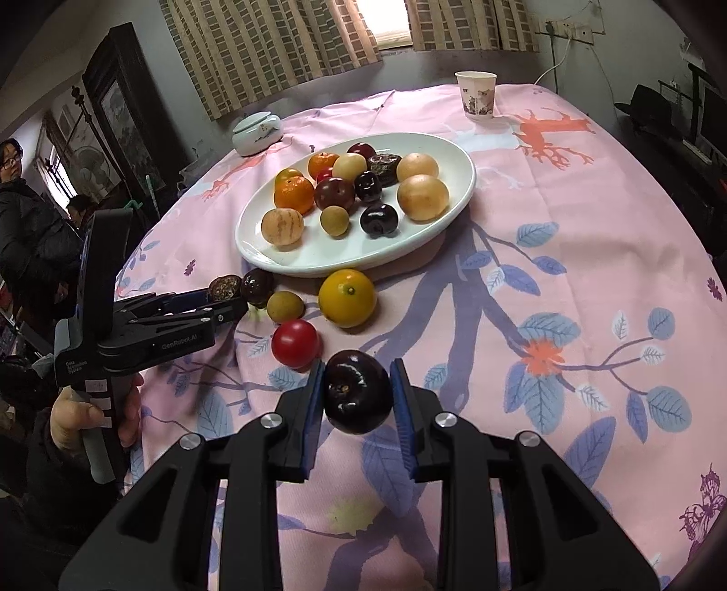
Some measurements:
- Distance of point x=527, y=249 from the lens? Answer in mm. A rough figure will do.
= 188
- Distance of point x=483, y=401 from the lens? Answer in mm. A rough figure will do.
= 135
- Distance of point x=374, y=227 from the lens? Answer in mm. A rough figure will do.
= 229
